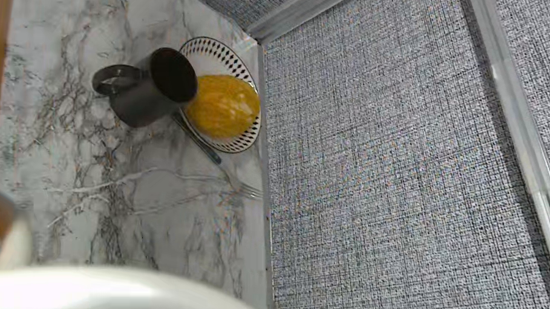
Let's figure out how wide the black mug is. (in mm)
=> ~73 mm
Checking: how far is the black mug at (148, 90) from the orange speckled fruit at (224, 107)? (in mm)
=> ~153 mm
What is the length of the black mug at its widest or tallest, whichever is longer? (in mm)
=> ~122 mm
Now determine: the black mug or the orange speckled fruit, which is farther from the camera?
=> the orange speckled fruit
